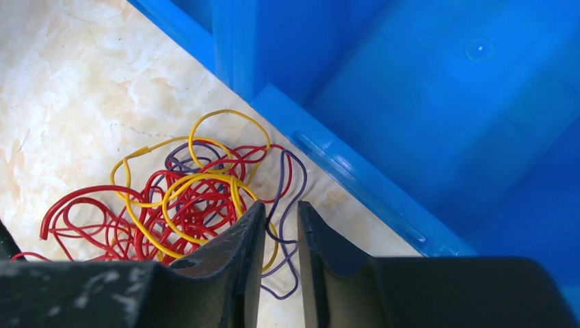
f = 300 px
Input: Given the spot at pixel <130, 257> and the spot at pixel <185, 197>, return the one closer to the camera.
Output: The spot at pixel <185, 197> is the nearer one.
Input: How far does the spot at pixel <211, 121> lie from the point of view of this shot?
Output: The camera is 8.3 inches from the spot at pixel <211, 121>.
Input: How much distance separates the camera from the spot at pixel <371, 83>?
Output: About 7.3 inches from the camera.
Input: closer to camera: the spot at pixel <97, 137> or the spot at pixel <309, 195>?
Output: I'd say the spot at pixel <309, 195>.
